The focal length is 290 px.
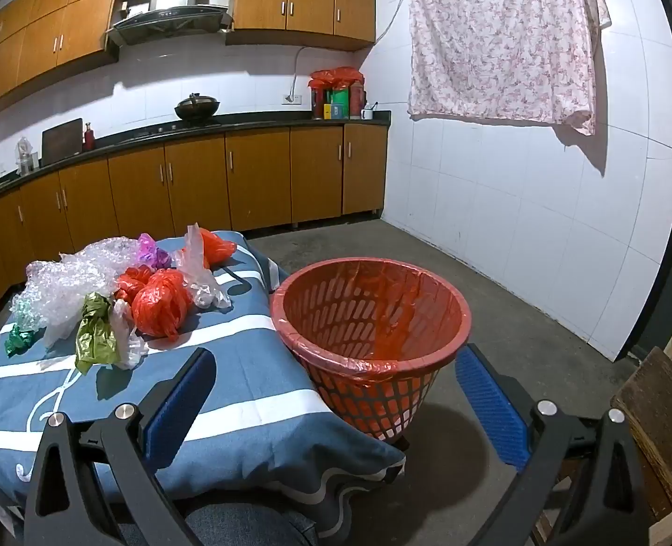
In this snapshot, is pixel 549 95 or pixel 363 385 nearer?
pixel 363 385

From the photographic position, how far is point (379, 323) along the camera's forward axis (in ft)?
1.782

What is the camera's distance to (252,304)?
1.225 feet

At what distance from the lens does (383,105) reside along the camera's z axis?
1.872 meters

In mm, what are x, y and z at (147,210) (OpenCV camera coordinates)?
(-1138, -371, 1439)

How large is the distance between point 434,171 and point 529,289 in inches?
35.31

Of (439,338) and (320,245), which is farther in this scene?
(320,245)

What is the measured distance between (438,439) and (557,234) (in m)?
1.004

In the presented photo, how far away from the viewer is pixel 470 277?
1451 mm

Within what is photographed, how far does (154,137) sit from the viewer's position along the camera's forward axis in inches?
50.28

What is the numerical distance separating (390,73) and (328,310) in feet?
6.446

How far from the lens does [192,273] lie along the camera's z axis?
35.2cm

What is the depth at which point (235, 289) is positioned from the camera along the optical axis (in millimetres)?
404

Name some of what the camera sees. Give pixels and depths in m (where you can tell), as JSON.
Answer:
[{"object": "wooden stool", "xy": [660, 425]}, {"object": "bubble wrap", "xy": [70, 285]}, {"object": "red basket", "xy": [370, 331], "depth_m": 0.554}, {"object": "flowered cloth", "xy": [501, 41]}, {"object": "orange-red bag", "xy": [162, 306], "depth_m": 0.282}, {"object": "olive bag", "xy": [96, 331], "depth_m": 0.225}]

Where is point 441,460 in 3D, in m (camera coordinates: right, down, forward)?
(0.269, 0.481, 0.587)

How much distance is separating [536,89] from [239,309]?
4.623 ft

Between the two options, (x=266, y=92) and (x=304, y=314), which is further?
(x=266, y=92)

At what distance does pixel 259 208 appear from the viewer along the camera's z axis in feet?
5.849
